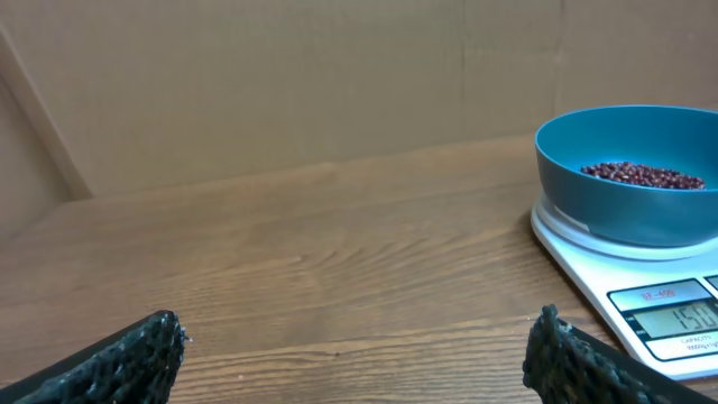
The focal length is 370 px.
<question>Is the tool tip left of the white scale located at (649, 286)?</question>
<answer>Yes.</answer>
<question>Is the tool tip left of the display?</question>
<answer>Yes.</answer>
<question>Is the tool tip left of the blue bowl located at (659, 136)?</question>
<answer>Yes.</answer>
<question>Is the white scale beyond where the jaws end up after a 4.1 in advance along their pointing direction?</question>
<answer>Yes.</answer>
<question>Robot self-check: advance 6 in in gripper direction; still short of the blue bowl?</question>
<answer>Yes.</answer>
